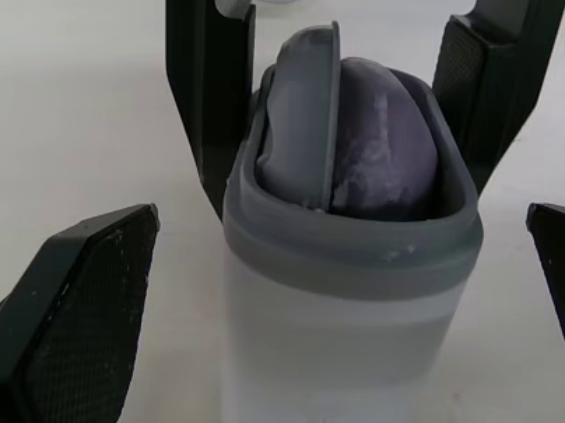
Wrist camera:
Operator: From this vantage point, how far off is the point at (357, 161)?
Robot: 8.1cm
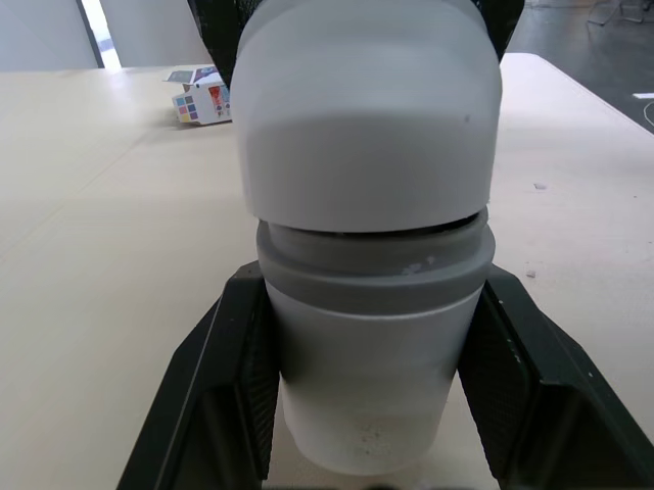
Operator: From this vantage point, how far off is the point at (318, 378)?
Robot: 7.5cm
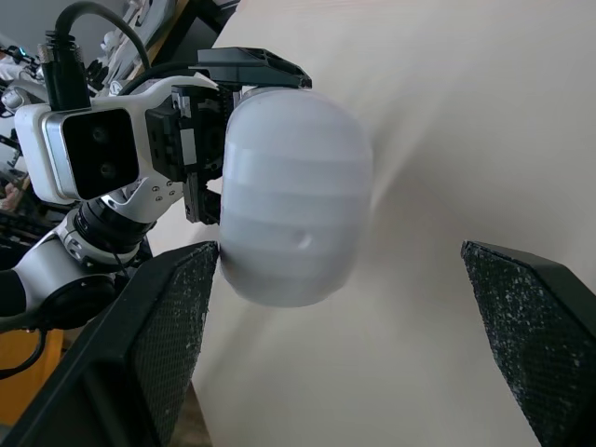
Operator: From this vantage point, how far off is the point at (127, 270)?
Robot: 32.6cm
